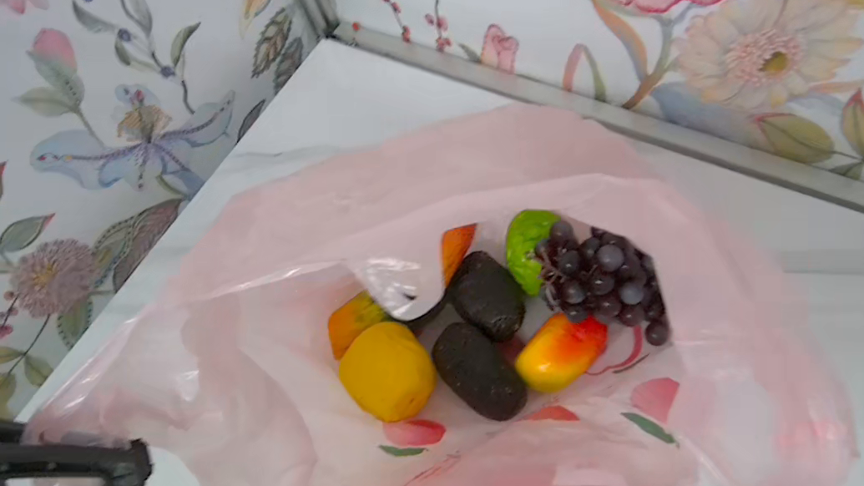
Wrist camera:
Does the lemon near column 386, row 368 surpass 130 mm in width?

nope

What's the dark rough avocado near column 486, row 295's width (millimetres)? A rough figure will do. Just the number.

69

